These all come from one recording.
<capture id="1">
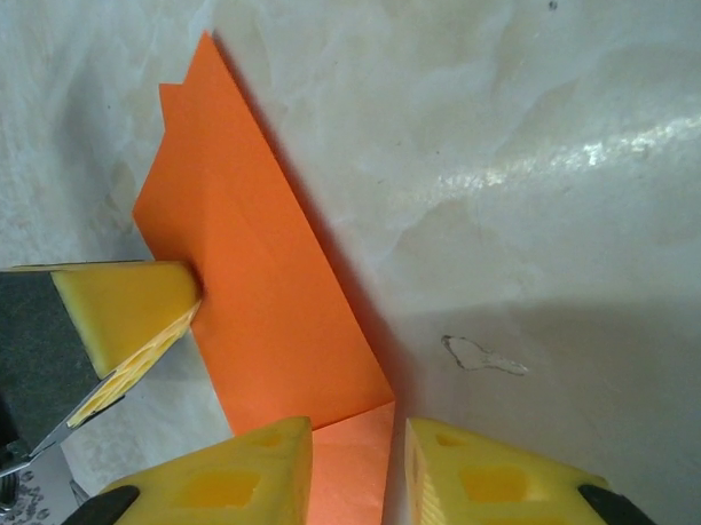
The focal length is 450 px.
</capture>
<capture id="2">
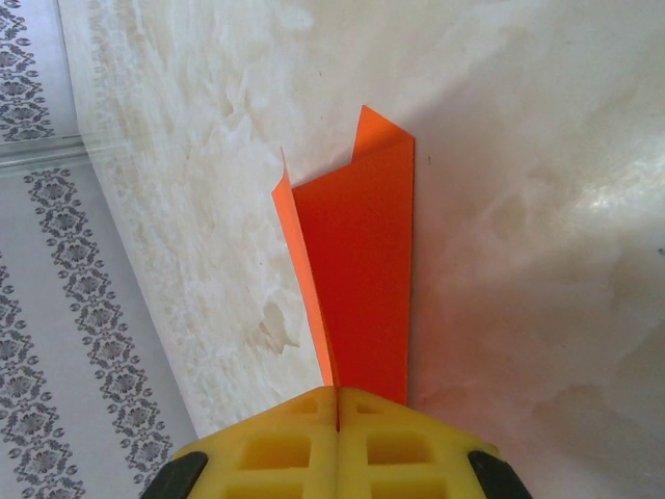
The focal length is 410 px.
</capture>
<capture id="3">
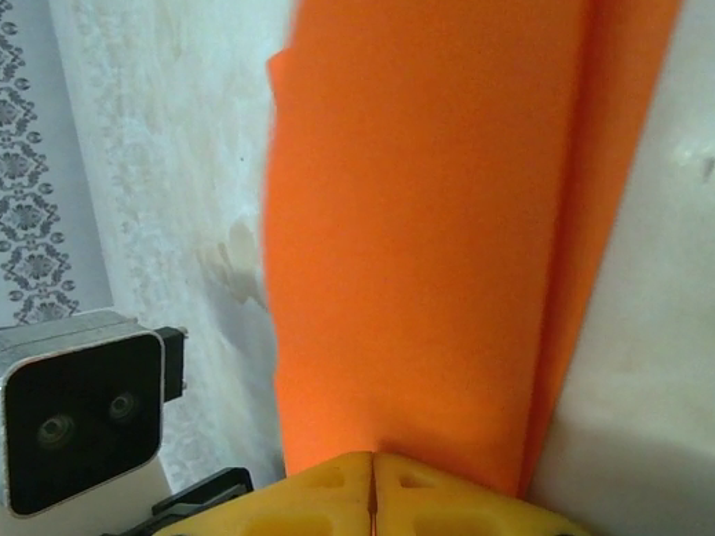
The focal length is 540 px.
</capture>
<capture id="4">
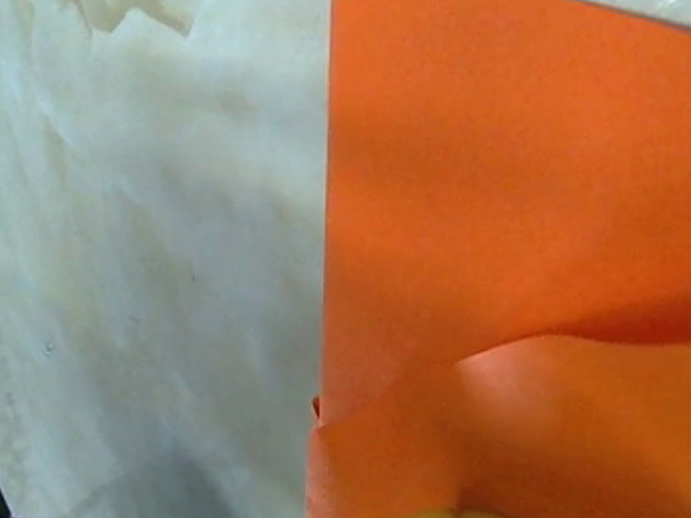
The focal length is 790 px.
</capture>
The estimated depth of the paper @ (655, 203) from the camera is 5.9 cm.
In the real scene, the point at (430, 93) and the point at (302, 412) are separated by 5.9 cm, point to point.
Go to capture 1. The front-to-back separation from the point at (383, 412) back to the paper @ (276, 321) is 2.1 cm.
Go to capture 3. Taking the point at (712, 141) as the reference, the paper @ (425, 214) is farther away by 3.2 cm.
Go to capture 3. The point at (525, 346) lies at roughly 6.8 cm from the camera.
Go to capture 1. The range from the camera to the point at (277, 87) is 10.4 cm.
